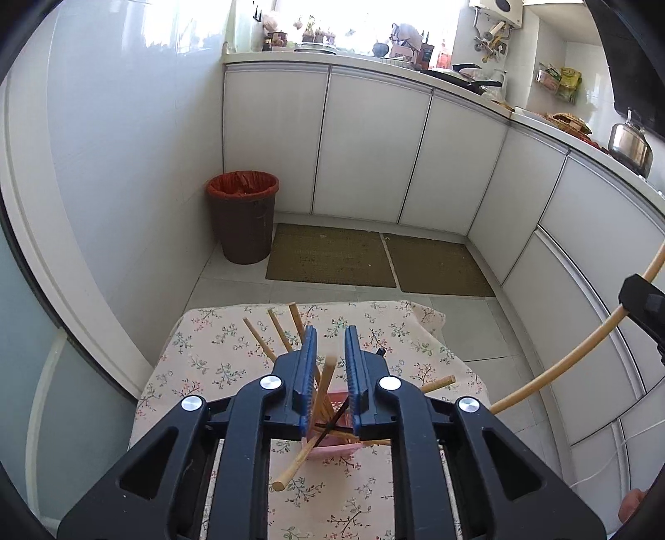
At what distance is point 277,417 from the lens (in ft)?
0.215

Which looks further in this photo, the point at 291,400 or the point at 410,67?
the point at 410,67

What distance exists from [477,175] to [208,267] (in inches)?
48.11

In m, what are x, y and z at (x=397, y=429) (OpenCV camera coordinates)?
(0.018, 0.044, 0.060)

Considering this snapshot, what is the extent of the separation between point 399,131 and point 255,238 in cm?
68.8

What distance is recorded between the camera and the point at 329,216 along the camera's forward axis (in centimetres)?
114.3

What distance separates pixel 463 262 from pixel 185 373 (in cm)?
122.2

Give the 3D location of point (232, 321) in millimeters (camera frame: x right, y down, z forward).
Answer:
(-183, 90, 437)

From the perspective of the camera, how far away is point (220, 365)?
14.69 inches

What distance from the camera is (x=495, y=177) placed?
955 mm

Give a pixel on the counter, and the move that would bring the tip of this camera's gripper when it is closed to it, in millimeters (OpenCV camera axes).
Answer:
(504, 111), offset (736, -722, 616)

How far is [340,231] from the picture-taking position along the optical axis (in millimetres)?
1188

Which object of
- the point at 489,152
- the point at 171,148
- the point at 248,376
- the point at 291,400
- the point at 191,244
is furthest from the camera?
the point at 489,152

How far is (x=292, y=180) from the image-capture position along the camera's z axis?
1.013m

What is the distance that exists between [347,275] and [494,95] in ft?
4.153

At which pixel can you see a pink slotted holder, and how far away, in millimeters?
[333, 450], 221 millimeters

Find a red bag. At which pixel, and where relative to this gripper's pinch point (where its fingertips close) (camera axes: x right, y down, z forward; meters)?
[242, 183], offset (-0.352, -0.380, 0.792)

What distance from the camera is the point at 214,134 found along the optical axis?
78.6cm

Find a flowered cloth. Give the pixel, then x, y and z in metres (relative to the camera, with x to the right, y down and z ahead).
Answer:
(208,353), at (-0.211, 0.139, 0.384)

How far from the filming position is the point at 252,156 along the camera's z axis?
0.928 metres

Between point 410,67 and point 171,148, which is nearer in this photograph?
point 171,148
